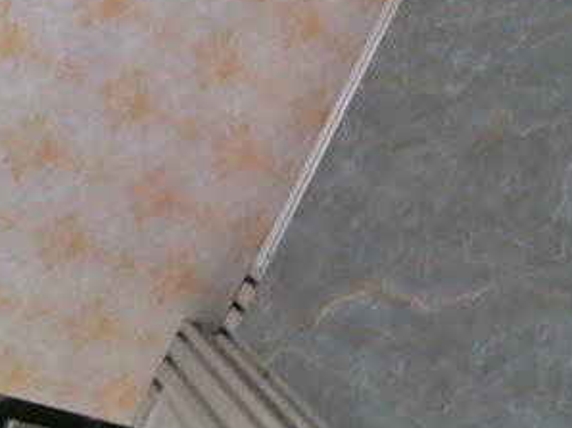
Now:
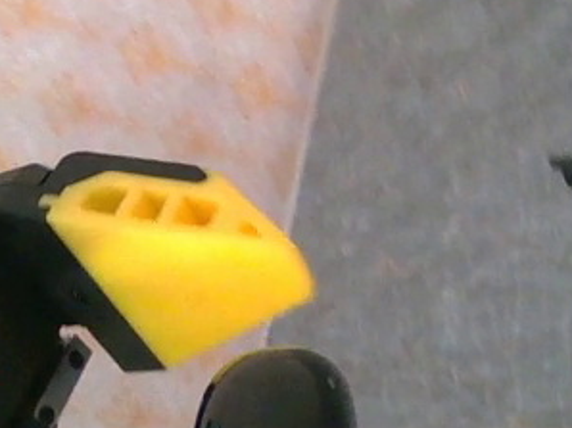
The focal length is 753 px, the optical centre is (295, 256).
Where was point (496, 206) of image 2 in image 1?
out of view
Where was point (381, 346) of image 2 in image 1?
[474, 197]
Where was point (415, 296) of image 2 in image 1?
[531, 158]
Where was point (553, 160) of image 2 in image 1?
out of view
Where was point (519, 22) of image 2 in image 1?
out of view
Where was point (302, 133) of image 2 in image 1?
out of view
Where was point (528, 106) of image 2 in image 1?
out of view
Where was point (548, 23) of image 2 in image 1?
out of view
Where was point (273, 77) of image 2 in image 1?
out of view
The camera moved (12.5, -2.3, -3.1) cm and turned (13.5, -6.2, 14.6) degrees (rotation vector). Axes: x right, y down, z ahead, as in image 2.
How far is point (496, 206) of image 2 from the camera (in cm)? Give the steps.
Same point in image 1: out of view, so can't triangulate
Depth by eye ~ 48.1 cm
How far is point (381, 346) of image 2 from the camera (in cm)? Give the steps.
Same point in image 1: (474, 197)
Lens distortion: small
With the camera's turn undone = (474, 197) rotated by (-13.5, 6.2, -14.6) degrees = (564, 319)
Disparity in x = 564 - 381 = 183 px
Pixels from centre = 564 - 295 = 269 px
Depth = (focal length * move right - pixels from centre * move ahead) / disparity = (753 * 12.5 - 269 * (-3.1)) / 183 = (9412.5 - (-833.9)) / 183 = 10246.4 / 183 = 56.0 cm
